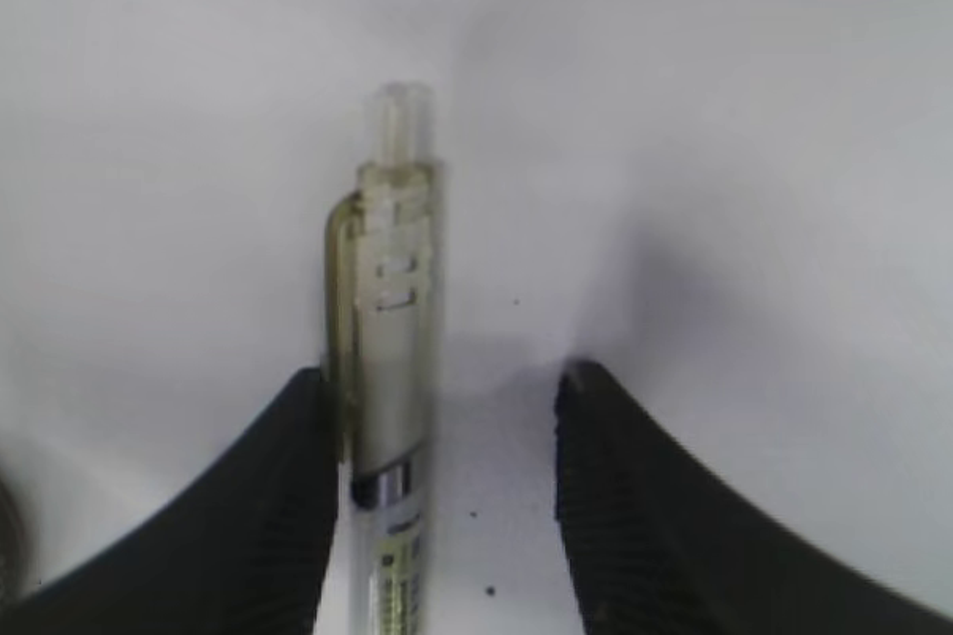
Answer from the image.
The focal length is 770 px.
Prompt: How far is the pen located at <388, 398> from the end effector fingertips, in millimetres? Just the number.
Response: 11

